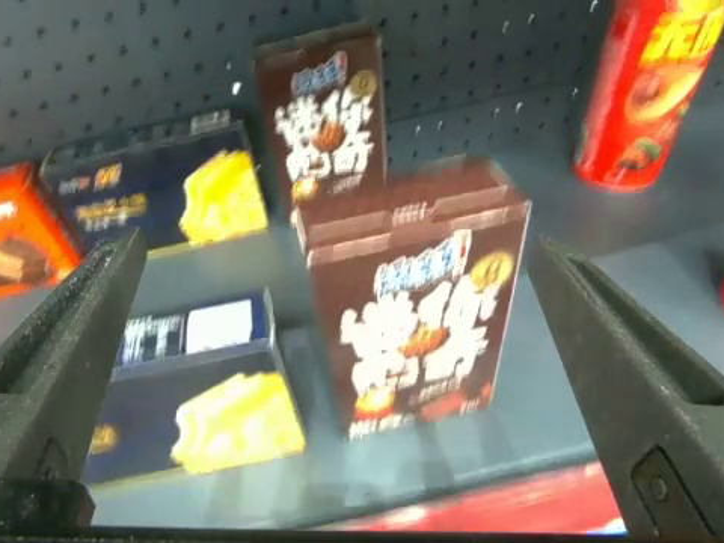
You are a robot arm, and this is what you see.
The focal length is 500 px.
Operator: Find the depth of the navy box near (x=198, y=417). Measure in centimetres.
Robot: ~25.5cm.
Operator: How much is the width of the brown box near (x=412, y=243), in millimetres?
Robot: ~89mm.
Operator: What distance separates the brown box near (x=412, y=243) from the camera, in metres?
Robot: ~0.195m.
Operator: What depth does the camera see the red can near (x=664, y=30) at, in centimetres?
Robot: ~32.5cm.
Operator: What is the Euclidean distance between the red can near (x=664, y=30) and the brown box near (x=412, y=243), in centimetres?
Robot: ~28.1cm.
